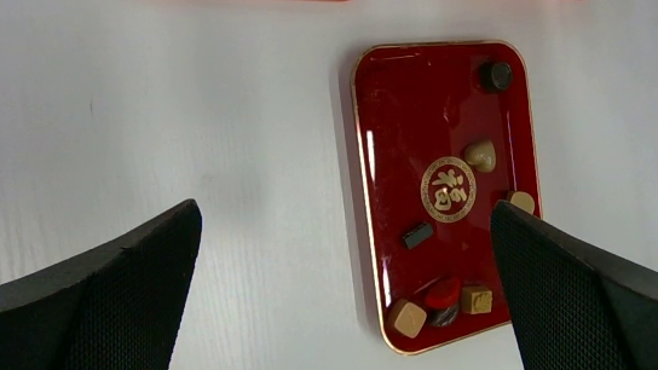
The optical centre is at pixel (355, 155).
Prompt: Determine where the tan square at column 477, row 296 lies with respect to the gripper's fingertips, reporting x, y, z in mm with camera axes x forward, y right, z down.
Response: (243, 104, 99)

